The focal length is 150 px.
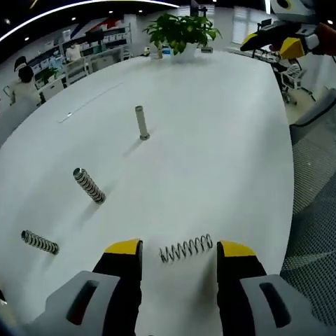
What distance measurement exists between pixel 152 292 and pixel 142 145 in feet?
0.667

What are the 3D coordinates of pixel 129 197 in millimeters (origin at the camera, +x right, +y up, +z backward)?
(-47, -36, -176)

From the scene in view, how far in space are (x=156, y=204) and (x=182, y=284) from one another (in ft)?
0.308

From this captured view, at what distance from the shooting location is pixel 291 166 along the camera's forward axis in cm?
18.1

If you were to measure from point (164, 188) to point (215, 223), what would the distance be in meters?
0.073

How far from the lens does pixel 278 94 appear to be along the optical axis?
38.8 cm

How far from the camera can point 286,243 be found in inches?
4.44

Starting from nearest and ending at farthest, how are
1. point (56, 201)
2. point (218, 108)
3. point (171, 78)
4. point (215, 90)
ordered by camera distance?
point (56, 201), point (218, 108), point (215, 90), point (171, 78)

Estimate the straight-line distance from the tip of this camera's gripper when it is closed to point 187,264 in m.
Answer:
0.032

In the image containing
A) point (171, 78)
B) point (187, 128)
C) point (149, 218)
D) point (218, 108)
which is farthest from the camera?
point (171, 78)

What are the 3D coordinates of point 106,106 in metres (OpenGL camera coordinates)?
(-0.171, 0.170, -0.359)

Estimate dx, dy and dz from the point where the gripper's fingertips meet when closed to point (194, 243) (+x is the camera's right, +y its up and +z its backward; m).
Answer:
(0.011, -0.013, -0.022)

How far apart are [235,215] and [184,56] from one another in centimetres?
84.1

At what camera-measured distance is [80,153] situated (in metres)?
0.242

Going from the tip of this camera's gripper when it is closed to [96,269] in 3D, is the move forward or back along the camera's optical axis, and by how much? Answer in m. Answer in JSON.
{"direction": "back", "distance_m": 0.052}

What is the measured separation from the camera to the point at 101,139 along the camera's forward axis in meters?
0.259

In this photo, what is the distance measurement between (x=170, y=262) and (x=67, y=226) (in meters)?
0.143

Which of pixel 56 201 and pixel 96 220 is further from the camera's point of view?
pixel 56 201

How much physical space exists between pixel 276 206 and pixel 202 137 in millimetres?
155

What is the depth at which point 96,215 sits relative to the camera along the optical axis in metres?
0.164

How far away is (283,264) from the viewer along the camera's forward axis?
0.104 meters

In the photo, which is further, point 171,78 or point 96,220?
point 171,78

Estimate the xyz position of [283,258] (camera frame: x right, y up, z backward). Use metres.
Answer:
(0.126, -0.101, -0.103)

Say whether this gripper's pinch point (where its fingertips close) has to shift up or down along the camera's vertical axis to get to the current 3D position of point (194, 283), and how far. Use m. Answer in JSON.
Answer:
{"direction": "down", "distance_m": 0.046}

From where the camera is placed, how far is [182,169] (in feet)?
0.641

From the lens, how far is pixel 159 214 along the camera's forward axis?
0.521 ft
